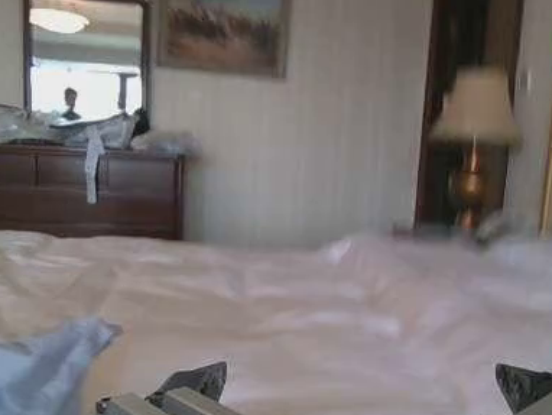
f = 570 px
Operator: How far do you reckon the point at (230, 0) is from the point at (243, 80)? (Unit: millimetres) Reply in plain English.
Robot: A string stretched from the point at (230, 0) to the point at (243, 80) would measure 489 mm.
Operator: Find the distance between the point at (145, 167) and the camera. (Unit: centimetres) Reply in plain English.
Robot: Seen from the camera, the point at (145, 167) lies at a depth of 325.3 cm.
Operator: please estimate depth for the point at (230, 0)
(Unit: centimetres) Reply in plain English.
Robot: The point at (230, 0) sits 368.6 cm from the camera.
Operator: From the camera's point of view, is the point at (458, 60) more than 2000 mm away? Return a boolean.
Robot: true
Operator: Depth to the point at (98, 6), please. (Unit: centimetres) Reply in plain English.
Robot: The point at (98, 6) is at a depth of 357.0 cm.
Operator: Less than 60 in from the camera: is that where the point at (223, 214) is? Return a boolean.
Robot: false
